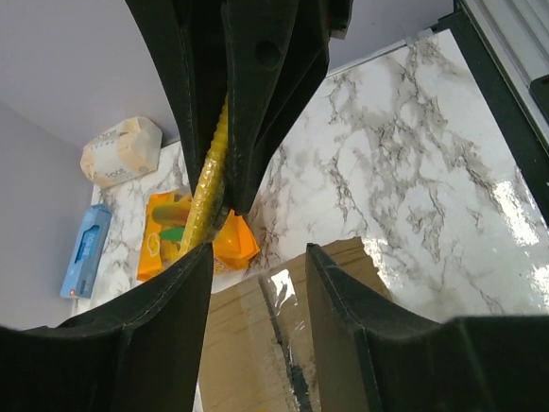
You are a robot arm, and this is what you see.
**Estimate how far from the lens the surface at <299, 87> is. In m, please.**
0.160 m

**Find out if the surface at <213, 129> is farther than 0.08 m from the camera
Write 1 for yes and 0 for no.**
1

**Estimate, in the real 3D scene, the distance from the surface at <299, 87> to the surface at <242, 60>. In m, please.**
0.049 m

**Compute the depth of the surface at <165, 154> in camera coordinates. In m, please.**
0.703 m

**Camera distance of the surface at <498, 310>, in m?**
0.372 m

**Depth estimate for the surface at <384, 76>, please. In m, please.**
0.554 m

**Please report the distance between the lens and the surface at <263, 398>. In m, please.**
0.259 m

